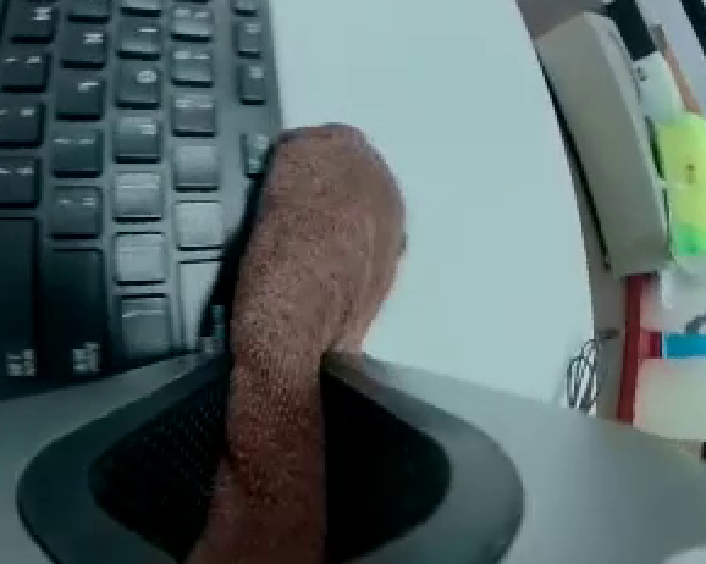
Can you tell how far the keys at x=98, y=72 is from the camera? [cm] 8.8
